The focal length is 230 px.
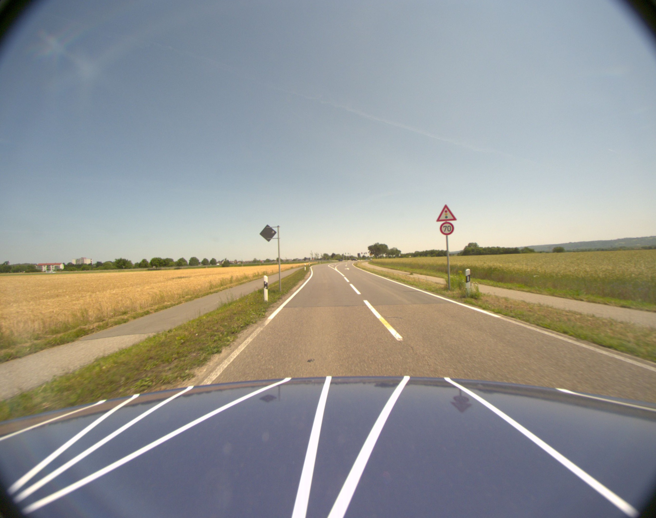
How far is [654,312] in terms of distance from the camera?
7179 mm

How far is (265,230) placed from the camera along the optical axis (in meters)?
10.8

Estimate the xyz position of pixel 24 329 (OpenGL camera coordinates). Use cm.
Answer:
(-928, -206, -702)

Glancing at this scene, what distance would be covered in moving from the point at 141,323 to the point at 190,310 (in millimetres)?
2087

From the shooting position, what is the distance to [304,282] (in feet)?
56.4

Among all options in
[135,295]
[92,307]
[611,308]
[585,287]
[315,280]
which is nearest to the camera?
[611,308]

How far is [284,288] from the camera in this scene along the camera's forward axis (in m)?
12.8

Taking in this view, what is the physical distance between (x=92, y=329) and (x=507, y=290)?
61.8 ft

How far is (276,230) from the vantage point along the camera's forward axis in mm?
10836

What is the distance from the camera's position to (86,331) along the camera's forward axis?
802 centimetres

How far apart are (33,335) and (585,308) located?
728 inches

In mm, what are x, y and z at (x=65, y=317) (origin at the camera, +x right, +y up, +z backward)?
(-9308, -1957, -8128)

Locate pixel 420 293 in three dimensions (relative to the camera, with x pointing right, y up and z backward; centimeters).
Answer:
(415, -146, -1051)

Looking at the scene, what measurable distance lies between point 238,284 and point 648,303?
81.6 ft

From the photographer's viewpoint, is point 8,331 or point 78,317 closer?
point 8,331

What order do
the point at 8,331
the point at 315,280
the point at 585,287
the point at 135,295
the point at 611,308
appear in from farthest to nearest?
the point at 315,280 → the point at 135,295 → the point at 585,287 → the point at 611,308 → the point at 8,331

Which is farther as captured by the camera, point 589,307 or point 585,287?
point 585,287

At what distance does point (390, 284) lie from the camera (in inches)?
560

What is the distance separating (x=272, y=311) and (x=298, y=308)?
0.86 meters

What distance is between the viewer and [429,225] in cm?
1025

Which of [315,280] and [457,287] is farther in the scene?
[315,280]

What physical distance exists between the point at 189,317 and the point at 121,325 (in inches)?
87.6

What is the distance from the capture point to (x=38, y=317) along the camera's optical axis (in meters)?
7.85
